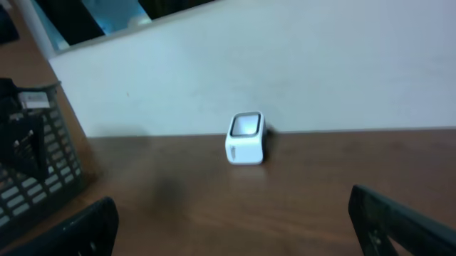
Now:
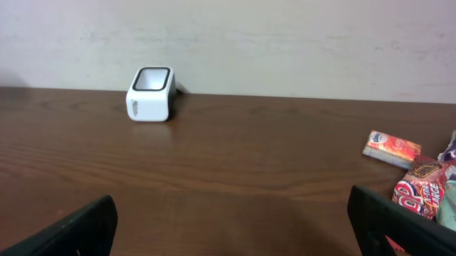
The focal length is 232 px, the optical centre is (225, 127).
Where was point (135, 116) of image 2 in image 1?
[233, 160]
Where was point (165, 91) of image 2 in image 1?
[259, 136]
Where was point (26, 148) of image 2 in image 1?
[155, 190]
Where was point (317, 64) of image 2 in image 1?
[421, 92]
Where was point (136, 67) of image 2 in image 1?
[229, 114]
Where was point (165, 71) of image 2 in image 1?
[256, 116]
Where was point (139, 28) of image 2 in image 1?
[231, 81]
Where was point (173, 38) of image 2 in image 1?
[261, 85]
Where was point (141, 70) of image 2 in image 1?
[235, 116]
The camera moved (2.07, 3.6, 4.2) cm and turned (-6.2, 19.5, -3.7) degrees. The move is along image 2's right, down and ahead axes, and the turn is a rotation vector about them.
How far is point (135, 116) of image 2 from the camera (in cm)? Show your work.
Same point in image 1: (233, 160)
Lens distortion: small
With the camera's turn undone = (233, 160) rotated by (6.2, -19.5, 3.7) degrees = (151, 133)
Disparity in y = 133 - 116 = 17 px
Pixels from centre = 133 - 127 = 6 px
Depth = (focal length * move down - pixels from centre * move ahead) / disparity = (232 * 3.6 - 6 * 4.2) / 17 = (835.2 - 25.2) / 17 = 810 / 17 = 47.6 cm
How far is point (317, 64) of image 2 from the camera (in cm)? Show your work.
Same point in image 1: (421, 92)
Lens distortion: small
With the camera's turn undone = (421, 92) rotated by (6.2, -19.5, 3.7) degrees = (317, 83)
Disparity in y = 83 - 64 = 19 px
Pixels from centre = 83 - 127 = -44 px
Depth = (focal length * move down - pixels from centre * move ahead) / disparity = (232 * 3.6 - (-44) * 4.2) / 19 = (835.2 - (-184.8)) / 19 = 1020 / 19 = 53.7 cm
